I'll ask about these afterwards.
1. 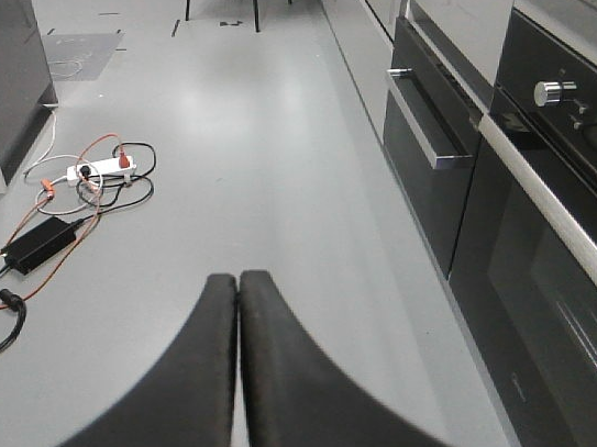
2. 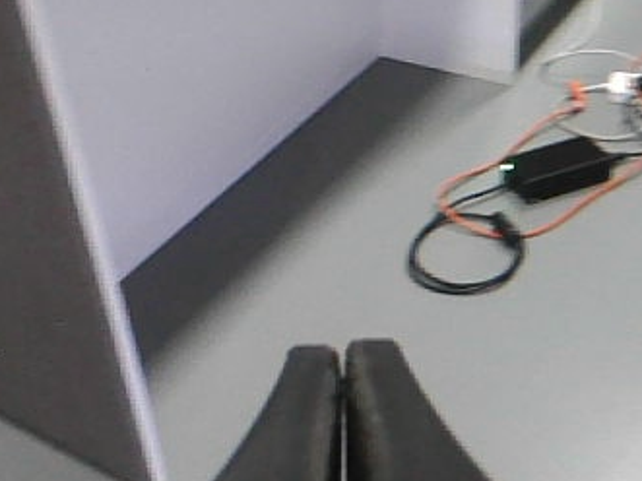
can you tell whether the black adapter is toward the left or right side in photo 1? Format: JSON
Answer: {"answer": "left"}
